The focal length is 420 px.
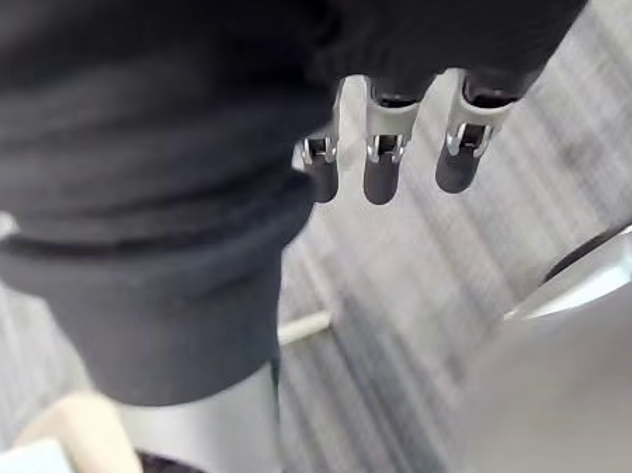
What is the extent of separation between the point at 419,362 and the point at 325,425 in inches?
8.37

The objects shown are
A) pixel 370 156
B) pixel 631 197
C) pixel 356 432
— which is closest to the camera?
pixel 370 156

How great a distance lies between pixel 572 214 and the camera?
0.538 metres

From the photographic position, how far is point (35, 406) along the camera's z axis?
1.188 m

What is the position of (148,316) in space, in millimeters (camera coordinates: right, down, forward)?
(-24, 11, 61)

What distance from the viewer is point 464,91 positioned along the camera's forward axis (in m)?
0.118

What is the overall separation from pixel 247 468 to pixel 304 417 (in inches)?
28.62

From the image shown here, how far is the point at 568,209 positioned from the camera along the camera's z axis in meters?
0.540

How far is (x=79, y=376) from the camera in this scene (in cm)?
107.3

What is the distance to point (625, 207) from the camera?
20.10 inches

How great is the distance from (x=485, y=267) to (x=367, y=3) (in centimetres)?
58.5

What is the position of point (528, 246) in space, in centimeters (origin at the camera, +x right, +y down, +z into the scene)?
(29.0, 1.3, 56.3)

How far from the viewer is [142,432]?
0.071 meters

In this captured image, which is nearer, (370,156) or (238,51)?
(238,51)

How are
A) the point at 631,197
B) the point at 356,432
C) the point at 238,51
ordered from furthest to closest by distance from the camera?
the point at 356,432
the point at 631,197
the point at 238,51

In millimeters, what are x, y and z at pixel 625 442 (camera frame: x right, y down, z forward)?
(131, 87, 172)

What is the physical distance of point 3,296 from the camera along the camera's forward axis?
123.8 centimetres

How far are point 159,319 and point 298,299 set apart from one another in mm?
693

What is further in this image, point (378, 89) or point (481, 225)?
point (481, 225)

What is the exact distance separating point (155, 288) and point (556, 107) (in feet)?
2.023

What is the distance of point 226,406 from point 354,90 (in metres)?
0.665

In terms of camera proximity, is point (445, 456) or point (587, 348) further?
point (445, 456)

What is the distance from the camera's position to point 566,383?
19.7 cm
